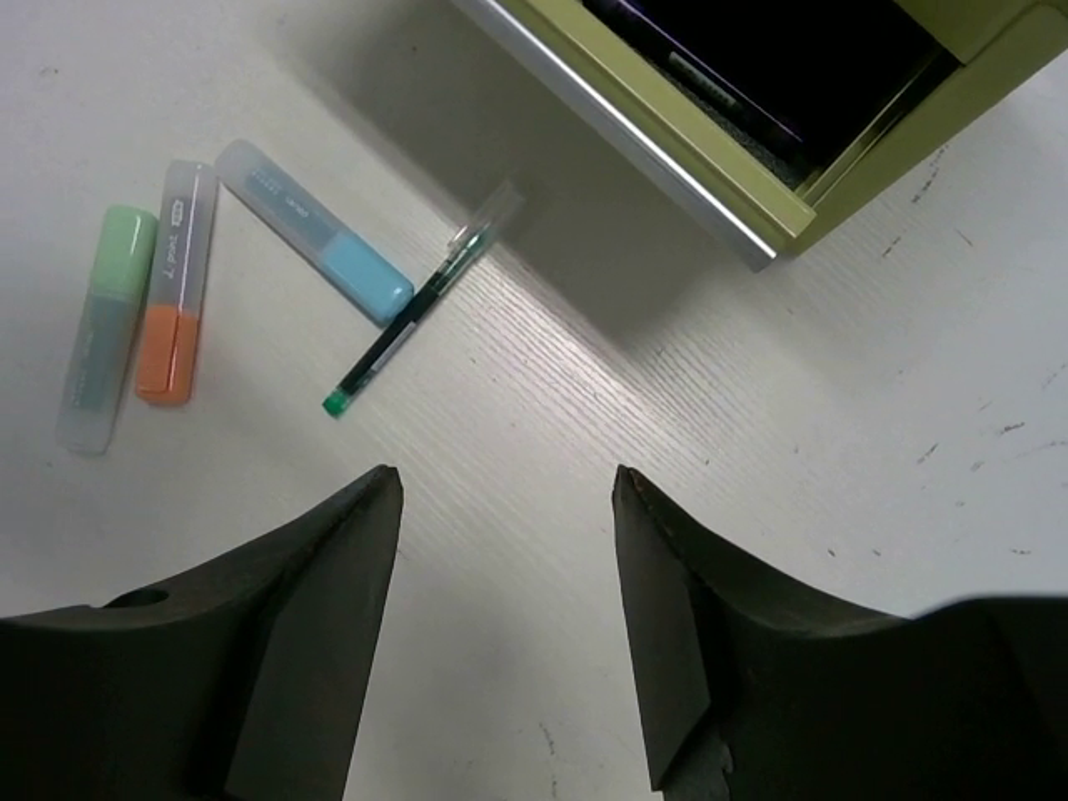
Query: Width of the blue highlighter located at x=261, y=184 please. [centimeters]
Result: 2.4 cm
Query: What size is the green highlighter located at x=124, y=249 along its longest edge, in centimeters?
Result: 11.9 cm
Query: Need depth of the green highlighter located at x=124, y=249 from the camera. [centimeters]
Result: 30.7 cm
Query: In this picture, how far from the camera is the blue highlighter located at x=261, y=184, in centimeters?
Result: 31.3 cm
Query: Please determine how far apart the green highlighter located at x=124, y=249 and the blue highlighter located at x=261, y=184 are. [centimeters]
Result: 7.1 cm
